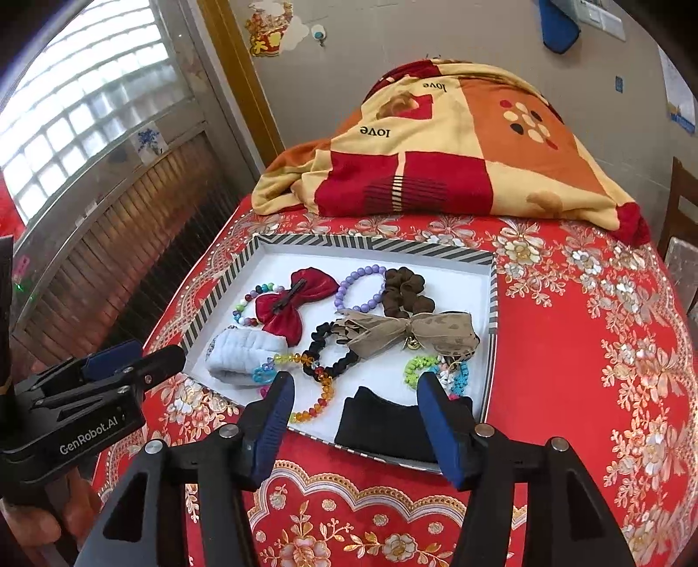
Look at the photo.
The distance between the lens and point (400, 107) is 433 millimeters.
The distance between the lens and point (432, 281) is 299 millimeters.
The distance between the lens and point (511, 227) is 328 millimeters.
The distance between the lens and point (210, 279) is 405 millimeters.
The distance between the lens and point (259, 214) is 482 millimeters.
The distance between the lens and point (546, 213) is 306 millimeters.
